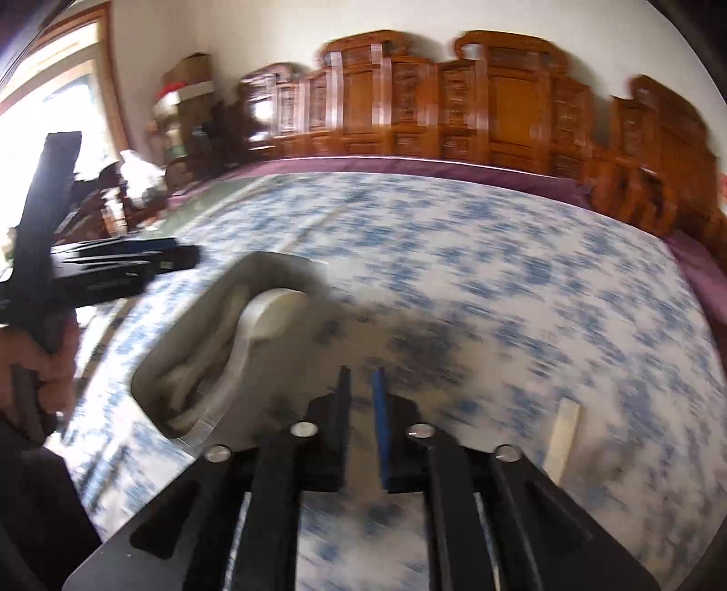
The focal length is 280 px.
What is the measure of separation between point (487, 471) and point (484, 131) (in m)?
1.24

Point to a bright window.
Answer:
(49, 113)

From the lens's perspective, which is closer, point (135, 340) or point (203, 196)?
point (135, 340)

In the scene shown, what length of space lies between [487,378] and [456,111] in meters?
1.17

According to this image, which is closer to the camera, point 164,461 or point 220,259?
point 164,461

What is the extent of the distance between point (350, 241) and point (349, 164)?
34.91 inches

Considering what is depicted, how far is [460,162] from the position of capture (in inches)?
39.66

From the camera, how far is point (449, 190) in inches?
19.68

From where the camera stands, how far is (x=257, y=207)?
564mm

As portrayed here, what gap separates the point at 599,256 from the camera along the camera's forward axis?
1.016 ft

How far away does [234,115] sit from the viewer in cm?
144.8

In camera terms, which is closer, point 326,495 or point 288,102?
point 326,495

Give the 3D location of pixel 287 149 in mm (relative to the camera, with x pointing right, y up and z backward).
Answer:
(-434, 915, -1408)

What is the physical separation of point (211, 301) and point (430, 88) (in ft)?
4.05

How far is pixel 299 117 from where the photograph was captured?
1.27 meters

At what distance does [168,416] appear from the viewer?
204 mm

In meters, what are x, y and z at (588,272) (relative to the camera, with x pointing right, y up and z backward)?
(0.308, 0.046, -0.287)

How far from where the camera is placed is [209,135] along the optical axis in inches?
52.79
